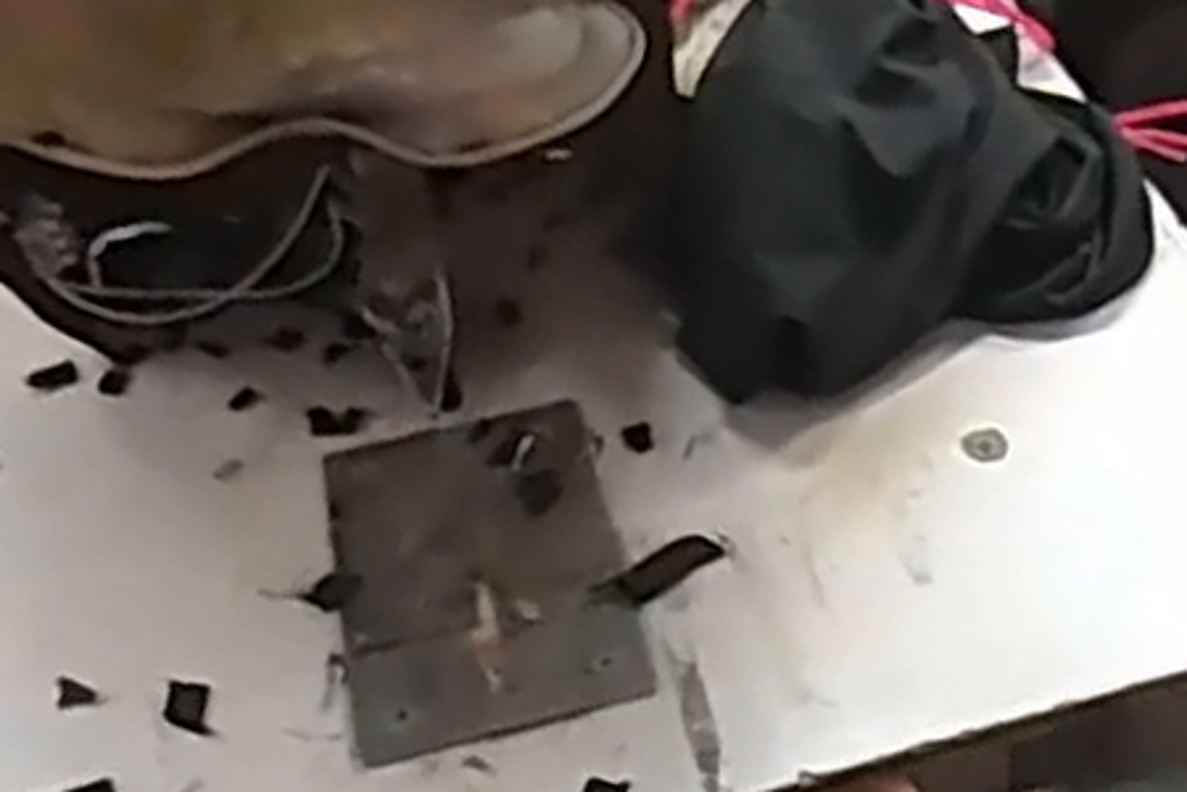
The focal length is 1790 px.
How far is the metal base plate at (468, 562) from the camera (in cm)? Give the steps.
Edges: (432, 428), (511, 734)
True size ≈ 10.8 cm
Size in pixels = √((511 - 432)² + (734 - 428)²) = 316 px
Depth = focal length · true size / size in pixels = 1790 · 10.8 / 316 = 61.2 cm
